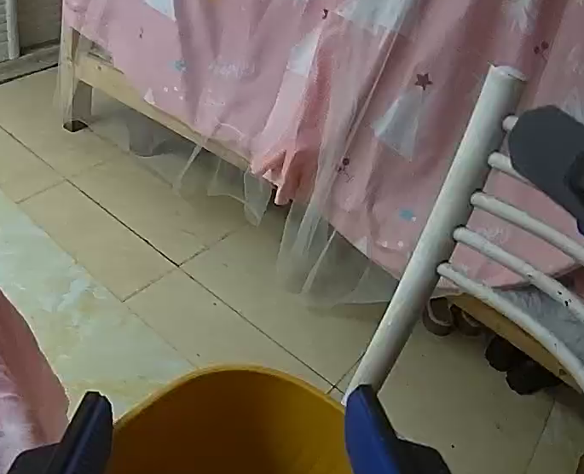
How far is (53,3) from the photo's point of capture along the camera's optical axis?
1988 millimetres

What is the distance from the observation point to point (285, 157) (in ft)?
3.80

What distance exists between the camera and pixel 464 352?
1346 millimetres

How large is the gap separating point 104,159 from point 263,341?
846 mm

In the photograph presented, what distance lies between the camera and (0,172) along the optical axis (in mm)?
1479

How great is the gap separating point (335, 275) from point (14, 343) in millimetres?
988

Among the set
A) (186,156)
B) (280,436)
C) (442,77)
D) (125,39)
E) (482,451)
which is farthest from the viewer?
(186,156)

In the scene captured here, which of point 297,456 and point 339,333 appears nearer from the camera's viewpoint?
point 297,456

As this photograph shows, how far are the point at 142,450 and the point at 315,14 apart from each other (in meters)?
1.01

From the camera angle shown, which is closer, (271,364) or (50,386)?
(50,386)

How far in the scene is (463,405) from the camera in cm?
121.5

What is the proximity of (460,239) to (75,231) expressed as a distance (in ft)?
3.85

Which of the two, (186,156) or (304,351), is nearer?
(304,351)

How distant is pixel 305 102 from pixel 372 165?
0.20 meters

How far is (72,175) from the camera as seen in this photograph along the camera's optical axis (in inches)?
60.24

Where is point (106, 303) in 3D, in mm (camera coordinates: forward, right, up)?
(1188, -442, -158)

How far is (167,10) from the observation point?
49.26 inches

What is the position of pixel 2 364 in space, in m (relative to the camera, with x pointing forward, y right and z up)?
(0.204, -0.129, -0.056)

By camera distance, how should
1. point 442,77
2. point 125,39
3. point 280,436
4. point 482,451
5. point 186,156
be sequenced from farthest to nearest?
point 186,156, point 125,39, point 482,451, point 442,77, point 280,436

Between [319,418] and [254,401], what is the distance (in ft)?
0.17

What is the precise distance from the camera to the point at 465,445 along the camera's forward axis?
1.13 meters

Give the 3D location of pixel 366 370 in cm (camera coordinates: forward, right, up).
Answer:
(53.2, 7.9, -13.8)

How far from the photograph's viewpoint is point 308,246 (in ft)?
4.09
